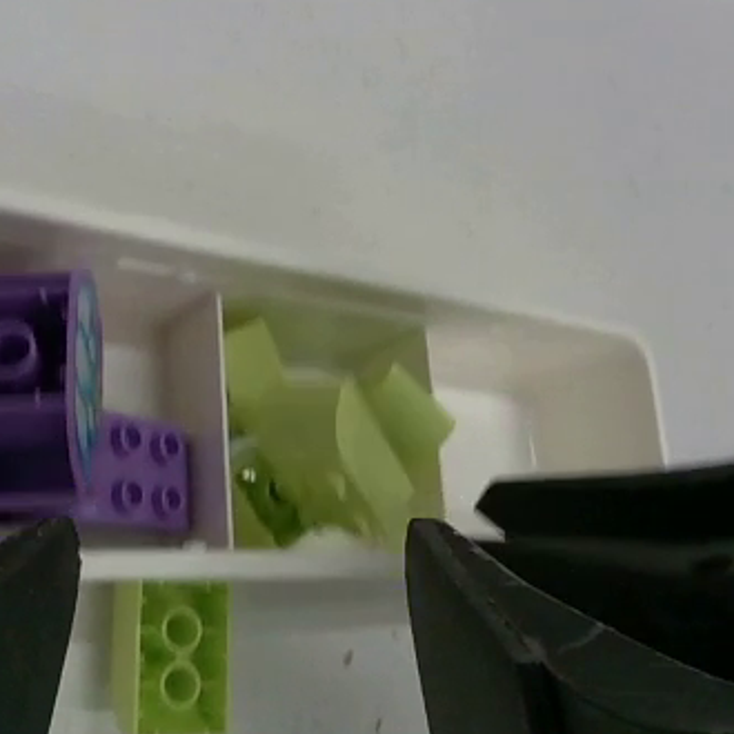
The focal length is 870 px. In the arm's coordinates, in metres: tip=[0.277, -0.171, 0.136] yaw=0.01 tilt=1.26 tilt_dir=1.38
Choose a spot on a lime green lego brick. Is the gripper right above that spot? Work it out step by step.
Lime green lego brick: pixel (172, 623)
Where the gripper would land: (106, 589)
Error right in the picture ≈ 0.039 m
Error up in the picture ≈ 0.000 m
Picture right, in the arm's axes = (cos(yaw), sin(yaw)) = (cos(0.01), sin(0.01)) = (1.000, 0.010)
Picture up, in the arm's axes = (-sin(yaw), cos(yaw)) = (-0.010, 1.000)
Move = error right × picture right + error up × picture up = 0.039 × (1.000, 0.010) + 0.000 × (-0.010, 1.000) = (0.039, 0.000) m
Target = tip + move = (0.277, -0.171) + (0.039, 0.000) = (0.316, -0.171) m
Length of the move = √(0.039² + 0.000²) = 0.039 m
Lined up (within 0.02 m)? 0.039 ≥ 0.02, so no
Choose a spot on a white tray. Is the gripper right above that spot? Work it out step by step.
White tray: pixel (552, 397)
Where the gripper would land: (106, 589)
Error right in the picture ≈ 0.219 m
Error up in the picture ≈ 0.108 m
Picture right, in the arm's axes = (cos(yaw), sin(yaw)) = (cos(0.01), sin(0.01)) = (1.000, 0.010)
Picture up, in the arm's axes = (-sin(yaw), cos(yaw)) = (-0.010, 1.000)
Move = error right × picture right + error up × picture up = 0.219 × (1.000, 0.010) + 0.108 × (-0.010, 1.000) = (0.218, 0.110) m
Target = tip + move = (0.277, -0.171) + (0.218, 0.110) = (0.495, -0.061) m
Length of the move = √(0.218² + 0.110²) = 0.244 m
Lined up (within 0.02 m)? 0.244 ≥ 0.02, so no
